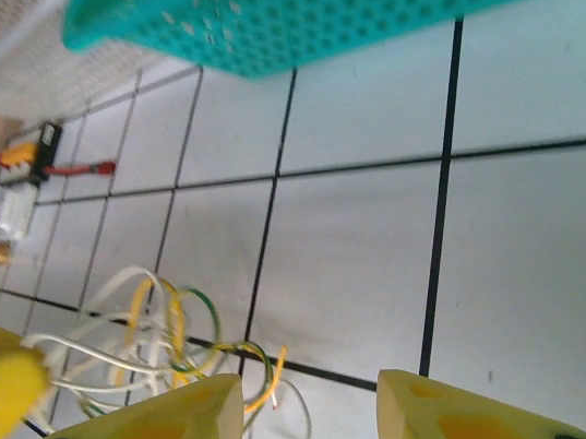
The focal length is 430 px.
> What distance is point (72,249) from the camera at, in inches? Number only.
15.6
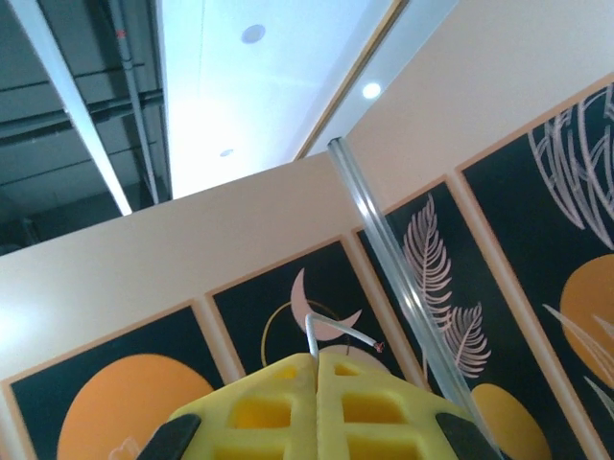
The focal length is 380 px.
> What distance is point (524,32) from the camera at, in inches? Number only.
18.4
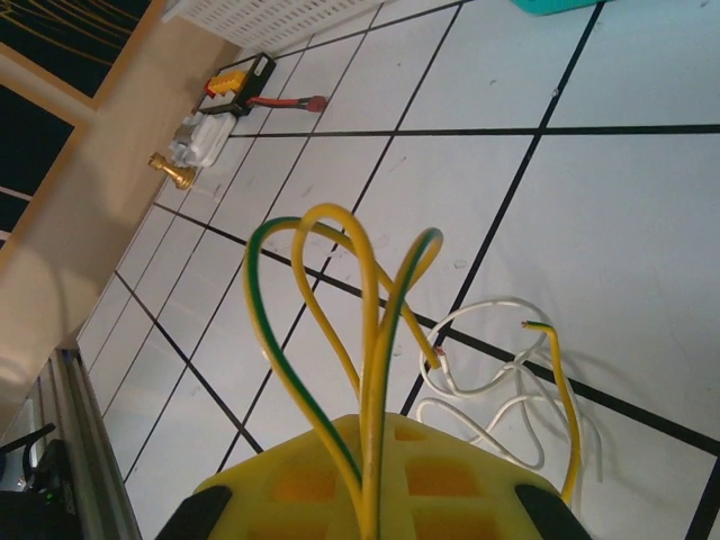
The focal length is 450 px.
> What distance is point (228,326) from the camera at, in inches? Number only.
12.4
